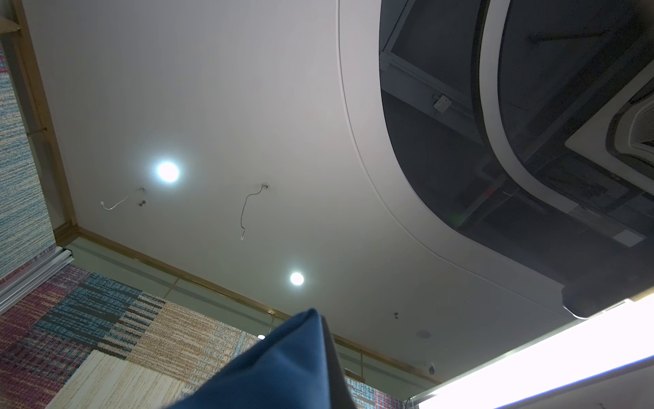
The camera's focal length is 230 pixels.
<question>Tell me how far into the scene the surface at x=43, y=130 sits, measured from the camera. Answer in centimetres. A rough figure will do. Say it as you would aloud.</question>
<answer>One hundred eighty centimetres.</answer>
<question>Work out how far the surface at x=218, y=268 is from the camera's viewpoint. Answer in centimetres. A rough figure will do. Say it as you would aloud.</question>
<answer>Two hundred thirty-three centimetres.</answer>
<question>What's the camera's distance to the surface at x=218, y=314 in centimetres? A rough figure will do. Say it as you would aloud.</question>
<answer>Two hundred thirty-four centimetres.</answer>
<question>depth of the surface at x=63, y=143
Answer in centimetres. A rough figure will do. Say it as you would aloud.</question>
<answer>One hundred eighty-six centimetres.</answer>
<question>Distance from camera to the surface at x=84, y=119: does it exceed 70 centimetres? True or false?</question>
<answer>True.</answer>
<question>distance camera the surface at x=462, y=72
Answer in centimetres. A rough figure will do. Say it as you would aloud.</question>
<answer>One hundred eighty-one centimetres.</answer>
